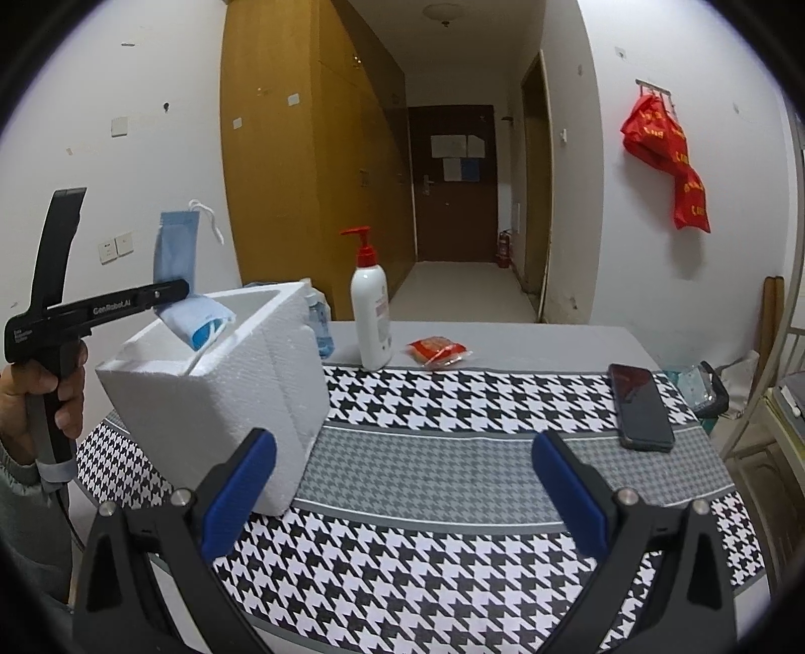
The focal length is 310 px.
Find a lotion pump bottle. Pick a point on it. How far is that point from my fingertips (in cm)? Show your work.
Where the fingertips would meet: pixel (405, 427), depth ≈ 12.9 cm
Lotion pump bottle: pixel (372, 312), depth ≈ 40.1 cm
Ahead = object depth − fingertip depth = 40.1 − 12.9 = 27.2 cm
Right of the fingertips ≈ -4.2 cm
Down from the fingertips ≈ -7.5 cm
Straight-line distance = √(ahead² + right² + down²) = √(27.2² + (-4.2)² + (-7.5)²) = 28.5 cm
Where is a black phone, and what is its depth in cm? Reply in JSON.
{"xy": [639, 405], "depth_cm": 29.8}
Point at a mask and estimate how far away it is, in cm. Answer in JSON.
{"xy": [176, 247], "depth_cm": 20.0}
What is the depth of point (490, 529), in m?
0.21
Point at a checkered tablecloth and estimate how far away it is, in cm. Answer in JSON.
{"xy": [453, 403], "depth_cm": 36.7}
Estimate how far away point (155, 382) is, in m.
0.16
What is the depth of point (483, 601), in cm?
15.9
